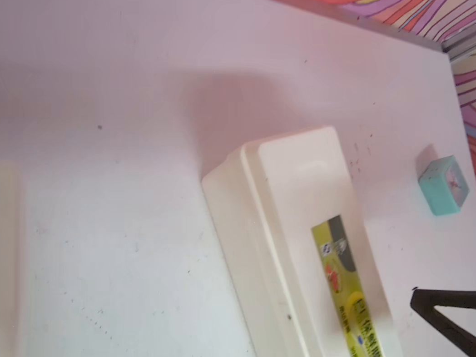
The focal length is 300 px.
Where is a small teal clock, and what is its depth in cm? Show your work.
Pixel: (442, 181)
Opposite edges: (424, 196), (464, 177)
Size in the image = √((464 − 424)² + (196 − 177)²) = 44 px
Real size ≈ 6.5 cm
Depth = focal length × real size / size in the image = 300 × 6.5 / 44 = 44.3 cm
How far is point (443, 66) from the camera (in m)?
0.53
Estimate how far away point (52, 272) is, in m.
0.20
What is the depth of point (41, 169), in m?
0.20
